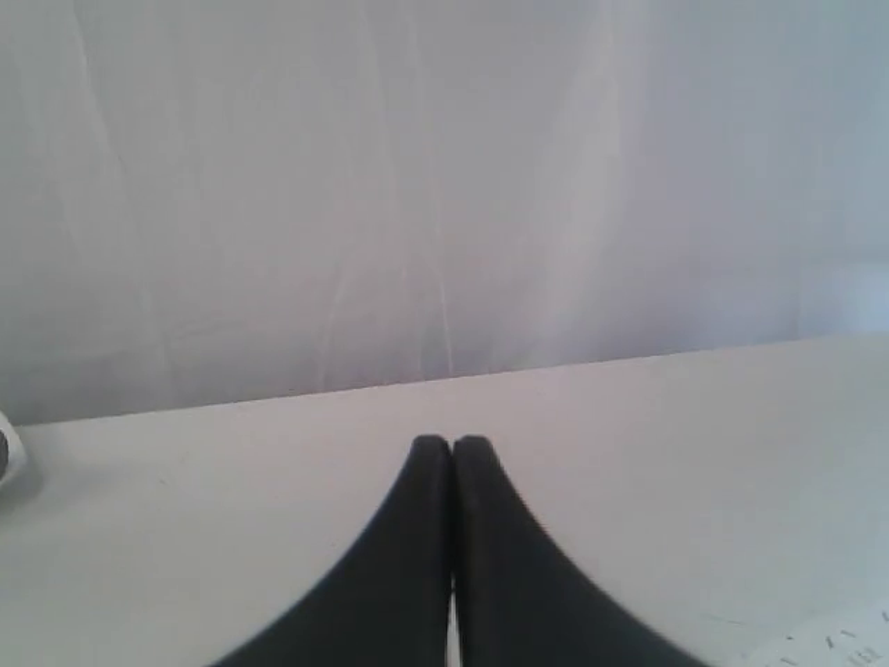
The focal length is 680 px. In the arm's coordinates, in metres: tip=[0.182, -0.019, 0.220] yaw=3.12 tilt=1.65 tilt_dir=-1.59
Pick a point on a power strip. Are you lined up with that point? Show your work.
Power strip: pixel (832, 642)
Where the gripper would land if it went straight down: below the picture
Offset right in the picture ≈ 0.199 m
Offset up in the picture ≈ 0.195 m
Picture right, in the arm's axes = (cos(yaw), sin(yaw)) = (cos(3.12), sin(3.12)) = (-1.000, 0.022)
Picture up, in the arm's axes = (-sin(yaw), cos(yaw)) = (-0.022, -1.000)
Move = offset right × picture right + offset up × picture up = 0.199 × (-1.000, 0.022) + 0.195 × (-0.022, -1.000) = (-0.203, -0.191) m
Goal = tip + move = (0.182, -0.019) + (-0.203, -0.191) = (-0.021, -0.210) m
Distance to move = √((-0.203)² + (-0.191)²) = 0.279 m
Lined up (within 0.02 m)? 0.279 ≥ 0.02, so no
